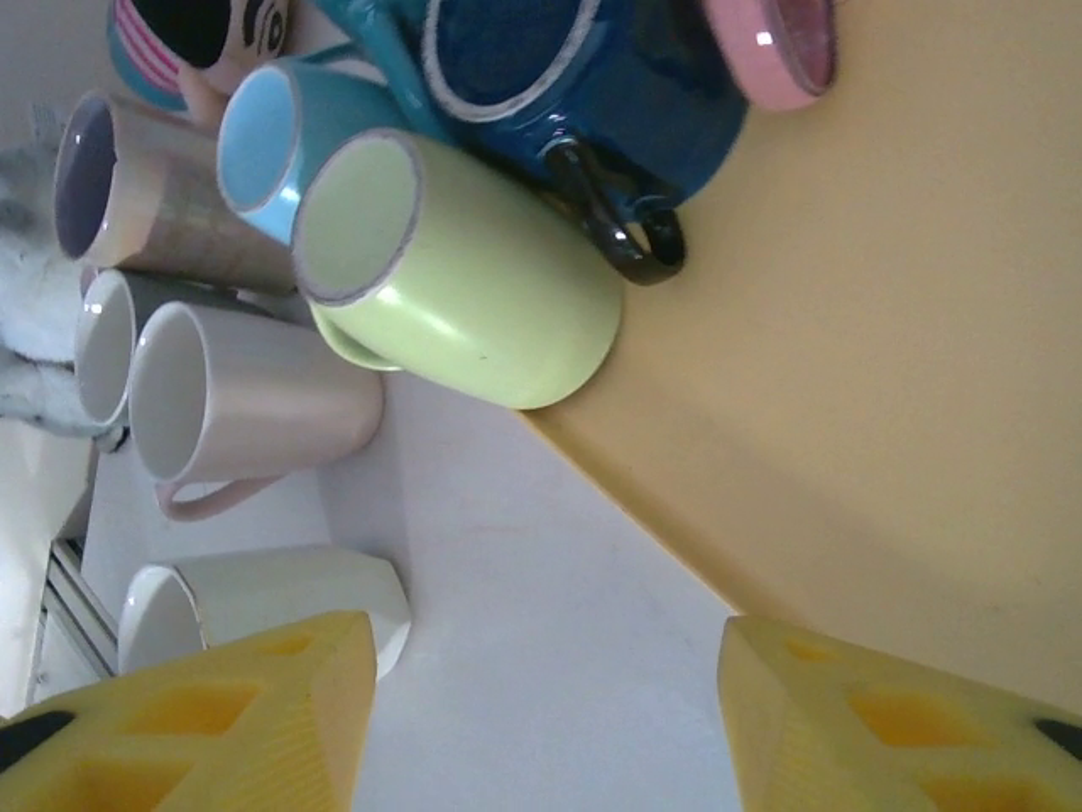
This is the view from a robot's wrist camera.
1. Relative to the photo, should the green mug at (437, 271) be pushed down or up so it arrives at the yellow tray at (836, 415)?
Down
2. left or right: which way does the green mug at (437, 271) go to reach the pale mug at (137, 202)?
Left
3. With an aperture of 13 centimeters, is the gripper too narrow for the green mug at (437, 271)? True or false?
False
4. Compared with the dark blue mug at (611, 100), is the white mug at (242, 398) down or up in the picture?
Down
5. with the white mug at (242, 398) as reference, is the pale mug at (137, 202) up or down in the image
Up
